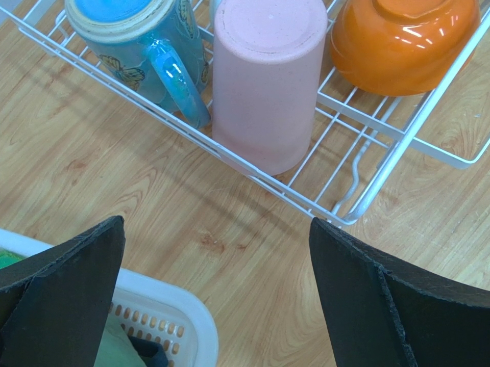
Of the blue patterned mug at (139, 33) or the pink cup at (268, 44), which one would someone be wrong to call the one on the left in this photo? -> the pink cup
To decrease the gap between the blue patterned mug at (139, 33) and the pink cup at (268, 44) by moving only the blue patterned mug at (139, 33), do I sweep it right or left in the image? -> right
